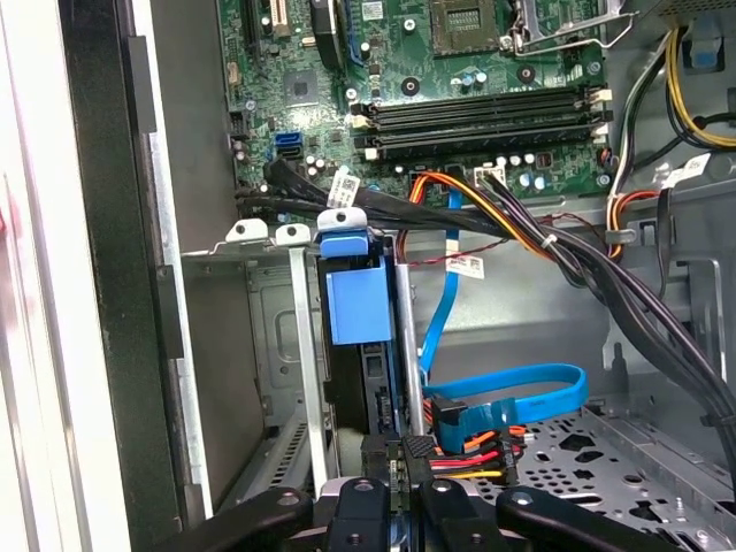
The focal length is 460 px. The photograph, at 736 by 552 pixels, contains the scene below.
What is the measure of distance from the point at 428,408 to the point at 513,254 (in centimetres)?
16.1

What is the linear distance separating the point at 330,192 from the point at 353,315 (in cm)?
9.2

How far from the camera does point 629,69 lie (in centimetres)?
30.0

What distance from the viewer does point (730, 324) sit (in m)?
0.209

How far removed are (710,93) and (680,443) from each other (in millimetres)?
228

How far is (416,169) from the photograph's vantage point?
0.957 ft

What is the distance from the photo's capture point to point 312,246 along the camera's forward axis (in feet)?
0.540

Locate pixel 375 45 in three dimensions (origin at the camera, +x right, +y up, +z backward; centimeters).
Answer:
(0.7, 15.4, -29.7)

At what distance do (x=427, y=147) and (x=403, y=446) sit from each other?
0.198 m

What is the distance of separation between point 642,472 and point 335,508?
0.640ft

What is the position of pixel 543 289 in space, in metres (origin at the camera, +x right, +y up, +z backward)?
(0.125, -0.006, -0.319)

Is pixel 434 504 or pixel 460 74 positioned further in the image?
pixel 460 74

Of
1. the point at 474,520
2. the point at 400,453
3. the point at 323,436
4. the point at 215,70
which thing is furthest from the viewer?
the point at 215,70

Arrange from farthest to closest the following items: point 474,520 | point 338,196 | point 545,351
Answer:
point 545,351
point 338,196
point 474,520

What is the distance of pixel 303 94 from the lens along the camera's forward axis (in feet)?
0.983

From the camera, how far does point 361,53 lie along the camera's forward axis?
0.957 feet

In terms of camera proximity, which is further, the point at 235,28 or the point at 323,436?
the point at 235,28

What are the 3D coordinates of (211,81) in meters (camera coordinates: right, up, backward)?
(-0.091, 0.118, -0.268)

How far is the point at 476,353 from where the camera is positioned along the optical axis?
0.322 meters

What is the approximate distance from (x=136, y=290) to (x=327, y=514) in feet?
0.306

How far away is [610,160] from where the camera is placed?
0.293 m

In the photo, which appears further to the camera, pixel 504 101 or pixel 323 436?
pixel 504 101

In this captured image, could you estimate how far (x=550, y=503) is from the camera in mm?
102
